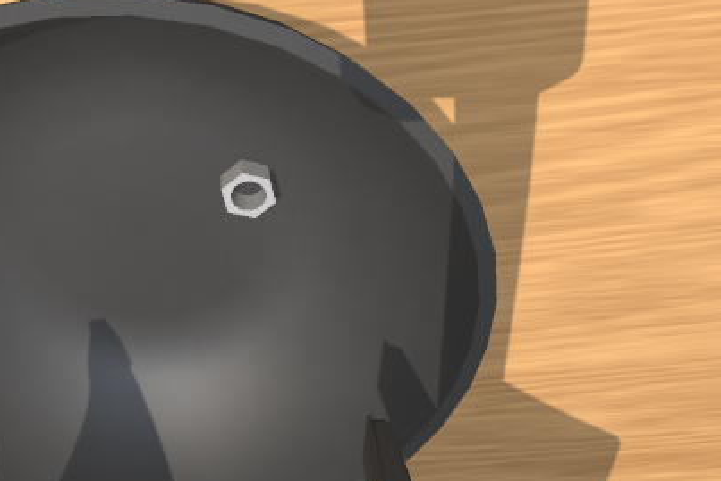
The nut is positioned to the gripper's right.
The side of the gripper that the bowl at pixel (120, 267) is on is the left.
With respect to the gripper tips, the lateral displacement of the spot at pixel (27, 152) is 3.0 centimetres to the left.
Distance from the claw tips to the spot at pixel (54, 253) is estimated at 5.4 centimetres.
